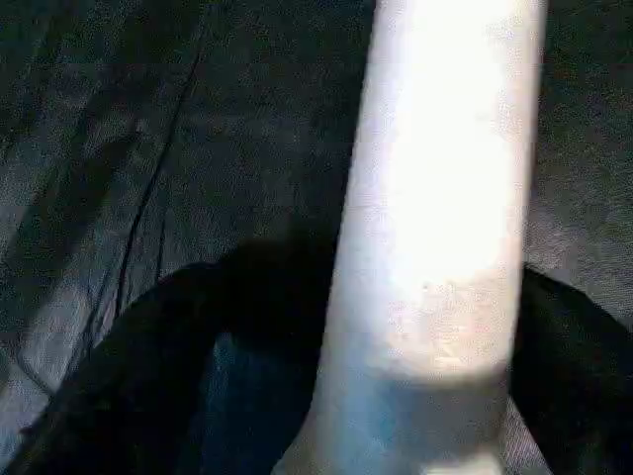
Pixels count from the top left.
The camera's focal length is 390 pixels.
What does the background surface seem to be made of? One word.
Fabric
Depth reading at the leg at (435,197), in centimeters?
~7.3cm
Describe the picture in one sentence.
A blurry close-up shows a brightly lit white cylindrical post in front of a dark, creased surface, with black shapes on either side of its lower part.
